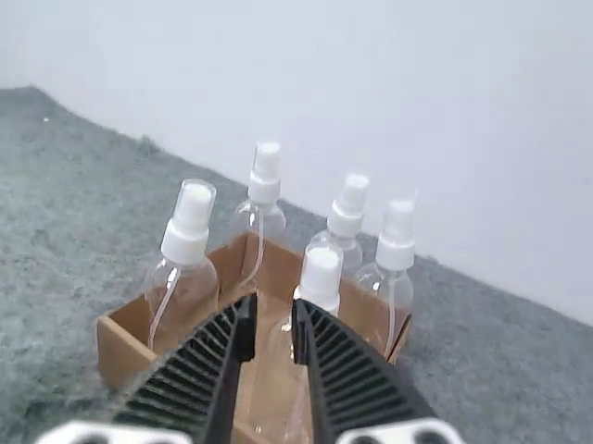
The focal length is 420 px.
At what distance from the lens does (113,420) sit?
79mm

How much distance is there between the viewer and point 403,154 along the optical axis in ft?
1.54

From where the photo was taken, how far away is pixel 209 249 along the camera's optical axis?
42.6 cm

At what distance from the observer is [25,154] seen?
1.675 ft

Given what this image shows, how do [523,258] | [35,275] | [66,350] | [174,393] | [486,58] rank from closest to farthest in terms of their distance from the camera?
[174,393] < [66,350] < [35,275] < [486,58] < [523,258]

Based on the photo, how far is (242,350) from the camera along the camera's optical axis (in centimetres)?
11.4

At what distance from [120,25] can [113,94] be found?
9.7cm

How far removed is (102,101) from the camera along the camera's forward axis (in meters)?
0.61

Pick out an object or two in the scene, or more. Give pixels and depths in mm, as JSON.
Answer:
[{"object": "plain white wall", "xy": [389, 75], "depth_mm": 444}]

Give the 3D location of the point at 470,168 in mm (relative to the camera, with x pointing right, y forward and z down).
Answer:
(176, 449, -58)

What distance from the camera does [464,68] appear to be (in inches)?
16.29

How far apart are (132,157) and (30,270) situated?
0.25 m

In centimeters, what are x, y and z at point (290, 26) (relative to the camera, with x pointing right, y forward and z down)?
(-1.7, 46.3, -21.7)

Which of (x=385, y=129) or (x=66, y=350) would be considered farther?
(x=385, y=129)

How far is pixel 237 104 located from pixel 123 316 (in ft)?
1.09

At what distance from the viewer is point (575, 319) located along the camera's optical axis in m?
0.46

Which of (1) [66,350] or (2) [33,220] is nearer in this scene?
(1) [66,350]

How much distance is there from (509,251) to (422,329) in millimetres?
155
